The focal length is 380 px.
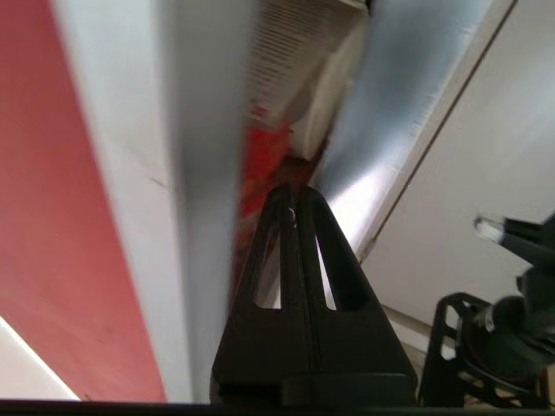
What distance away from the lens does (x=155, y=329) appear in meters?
0.187

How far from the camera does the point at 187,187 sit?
113mm

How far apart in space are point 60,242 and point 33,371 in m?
0.273

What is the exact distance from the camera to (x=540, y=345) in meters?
0.405

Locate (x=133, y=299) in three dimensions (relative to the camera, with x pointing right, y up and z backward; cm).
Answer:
(-7.0, -4.4, -17.7)

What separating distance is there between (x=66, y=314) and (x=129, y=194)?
6.11 inches

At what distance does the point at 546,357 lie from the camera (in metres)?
0.412

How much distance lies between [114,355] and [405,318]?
1.162 m

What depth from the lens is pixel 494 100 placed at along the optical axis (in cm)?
67.3

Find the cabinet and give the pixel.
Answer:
(263, 155)

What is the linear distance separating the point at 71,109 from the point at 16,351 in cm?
32.3

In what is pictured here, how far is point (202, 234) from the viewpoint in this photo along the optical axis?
13.3cm

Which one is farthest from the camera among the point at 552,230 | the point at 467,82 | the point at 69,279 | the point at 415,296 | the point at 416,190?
the point at 415,296

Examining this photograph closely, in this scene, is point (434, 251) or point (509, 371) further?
point (434, 251)

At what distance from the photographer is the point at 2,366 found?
0.321 meters

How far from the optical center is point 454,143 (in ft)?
2.500

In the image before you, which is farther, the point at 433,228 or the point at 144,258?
the point at 433,228

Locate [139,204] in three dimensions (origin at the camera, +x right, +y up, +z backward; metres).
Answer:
(-0.045, 0.001, -0.121)
